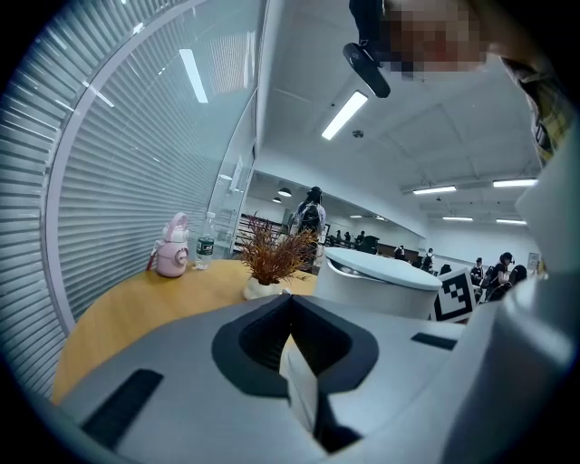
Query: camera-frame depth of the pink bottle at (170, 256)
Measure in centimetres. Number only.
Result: 33.2
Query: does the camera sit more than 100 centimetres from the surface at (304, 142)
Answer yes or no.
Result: Yes
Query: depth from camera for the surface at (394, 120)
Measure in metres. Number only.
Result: 1.938
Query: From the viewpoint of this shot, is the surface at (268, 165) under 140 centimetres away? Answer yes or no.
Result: No
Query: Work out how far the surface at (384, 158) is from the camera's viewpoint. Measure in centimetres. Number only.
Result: 317.7
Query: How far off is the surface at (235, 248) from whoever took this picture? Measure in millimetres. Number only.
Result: 3252
